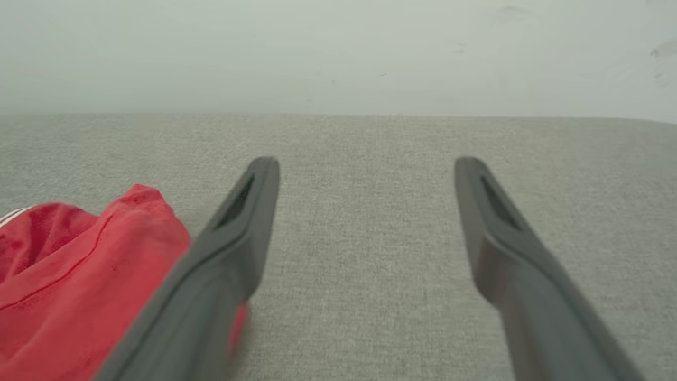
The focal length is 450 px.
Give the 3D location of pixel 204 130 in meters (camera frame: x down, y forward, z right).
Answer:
(-0.060, 0.439, -0.132)

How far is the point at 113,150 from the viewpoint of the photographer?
0.415m

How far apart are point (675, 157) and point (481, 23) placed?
0.890ft

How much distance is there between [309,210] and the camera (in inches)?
12.83

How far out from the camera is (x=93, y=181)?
37.1 centimetres

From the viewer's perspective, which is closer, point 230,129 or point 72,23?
point 230,129

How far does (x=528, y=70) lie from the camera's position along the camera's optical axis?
0.561m

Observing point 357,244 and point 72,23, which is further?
point 72,23

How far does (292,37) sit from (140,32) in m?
0.212

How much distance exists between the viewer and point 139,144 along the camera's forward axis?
421mm

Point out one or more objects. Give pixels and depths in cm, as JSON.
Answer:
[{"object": "garment", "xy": [12, 329], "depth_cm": 19.4}]

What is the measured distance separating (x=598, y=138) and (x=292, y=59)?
388 mm

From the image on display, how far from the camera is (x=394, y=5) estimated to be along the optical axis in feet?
1.745

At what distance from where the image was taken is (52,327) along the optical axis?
186 mm

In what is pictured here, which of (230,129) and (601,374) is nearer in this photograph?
(601,374)

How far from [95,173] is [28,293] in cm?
19.1

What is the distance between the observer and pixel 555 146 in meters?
0.386

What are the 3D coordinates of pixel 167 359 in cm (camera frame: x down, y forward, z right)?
(2.4, 6.6, -2.4)
